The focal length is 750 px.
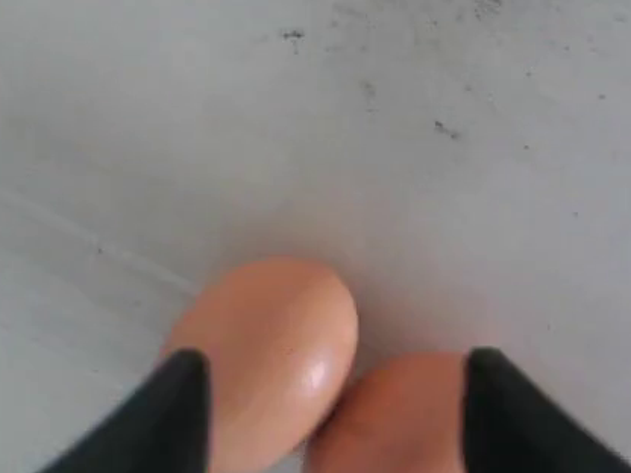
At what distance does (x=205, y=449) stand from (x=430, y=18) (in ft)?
0.354

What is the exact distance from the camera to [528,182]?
182 millimetres

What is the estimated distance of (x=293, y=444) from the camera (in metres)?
0.160

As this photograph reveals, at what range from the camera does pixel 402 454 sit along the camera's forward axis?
0.503 ft

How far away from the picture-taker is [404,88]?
0.585 ft

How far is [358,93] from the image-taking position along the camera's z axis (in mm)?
180

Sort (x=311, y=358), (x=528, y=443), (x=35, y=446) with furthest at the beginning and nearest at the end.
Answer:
(x=35, y=446) → (x=311, y=358) → (x=528, y=443)

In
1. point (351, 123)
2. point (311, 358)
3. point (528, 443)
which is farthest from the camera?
point (351, 123)

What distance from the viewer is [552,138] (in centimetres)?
17.7

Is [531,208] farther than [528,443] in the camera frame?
Yes

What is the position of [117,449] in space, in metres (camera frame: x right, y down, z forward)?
(-0.023, 0.024, 0.089)

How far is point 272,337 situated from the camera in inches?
6.07

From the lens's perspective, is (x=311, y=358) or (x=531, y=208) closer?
(x=311, y=358)

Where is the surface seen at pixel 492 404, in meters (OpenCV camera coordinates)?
(0.024, 0.022, 0.100)

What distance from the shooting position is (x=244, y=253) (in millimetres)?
199

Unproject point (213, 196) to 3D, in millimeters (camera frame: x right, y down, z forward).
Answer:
(-27, -10, 194)

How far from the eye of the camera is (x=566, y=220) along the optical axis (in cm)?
18.3

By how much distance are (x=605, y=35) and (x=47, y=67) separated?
135mm

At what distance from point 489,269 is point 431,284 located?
0.60 inches

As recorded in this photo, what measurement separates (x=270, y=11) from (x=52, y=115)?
0.206 feet

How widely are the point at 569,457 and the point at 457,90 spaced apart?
0.360 ft

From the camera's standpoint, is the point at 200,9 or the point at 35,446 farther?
the point at 35,446
